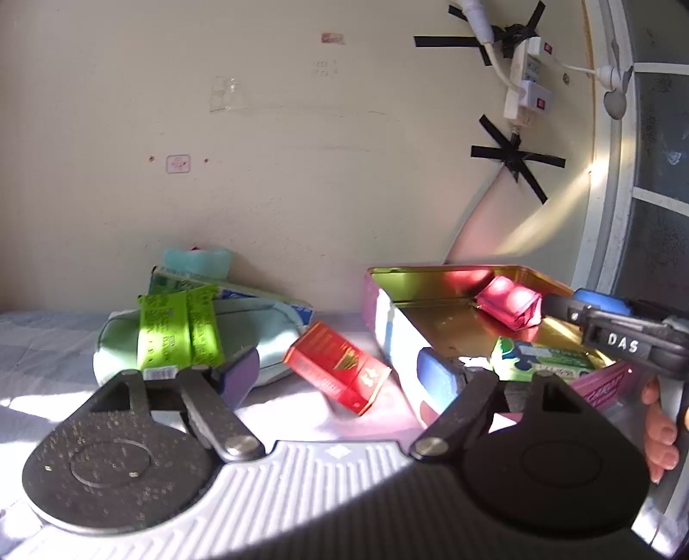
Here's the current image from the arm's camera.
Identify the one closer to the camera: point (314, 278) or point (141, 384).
That would be point (141, 384).

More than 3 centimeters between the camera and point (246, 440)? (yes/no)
yes

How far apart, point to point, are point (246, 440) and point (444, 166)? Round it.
approx 45 centimeters

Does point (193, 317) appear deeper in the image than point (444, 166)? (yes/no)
no

